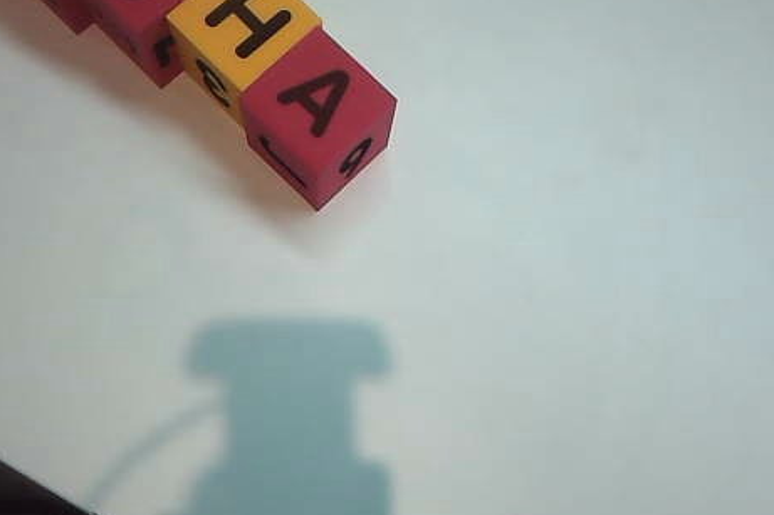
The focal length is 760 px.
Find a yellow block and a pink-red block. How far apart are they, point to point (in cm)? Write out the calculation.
Yellow block: pixel (234, 27), depth ~ 34.1 cm
Pink-red block: pixel (316, 111), depth ~ 33.5 cm
Difference across the image ~ 5.4 cm
Depth difference = 34.1 - 33.5 = 0.6 cm
Straight-line distance = sqrt(difference across the image**2 + depth difference**2) = sqrt(5.4**2 + 0.6**2) = 5.4 cm
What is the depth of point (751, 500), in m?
0.36
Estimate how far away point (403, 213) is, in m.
0.38
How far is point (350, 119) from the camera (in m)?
0.34
